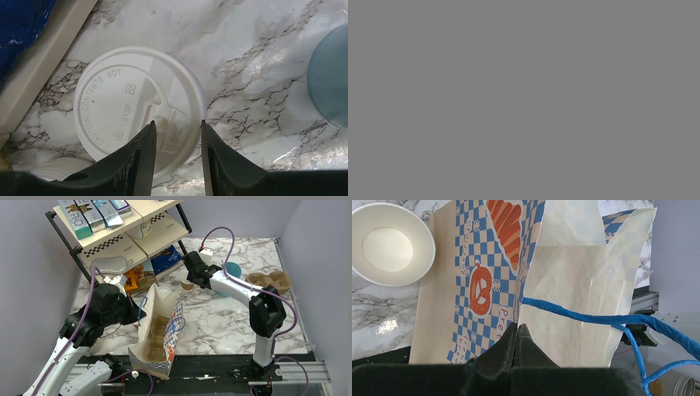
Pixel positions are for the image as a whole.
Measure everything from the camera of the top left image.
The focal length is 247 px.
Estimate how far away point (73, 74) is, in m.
0.268
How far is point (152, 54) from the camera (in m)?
0.154
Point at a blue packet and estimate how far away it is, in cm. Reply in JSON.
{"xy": [17, 4], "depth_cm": 18.6}
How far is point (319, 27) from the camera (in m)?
0.228
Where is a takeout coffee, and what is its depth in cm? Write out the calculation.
Pixel: (121, 104)
Endpoints: (75, 94), (201, 121)
Span in pixels = sqrt((201 - 75)^2 + (121 - 94)^2) = 129 px
True span ≈ 8.3 cm
Distance = focal length * true span / span in pixels = 247 * 8.3 / 129 = 15.9 cm
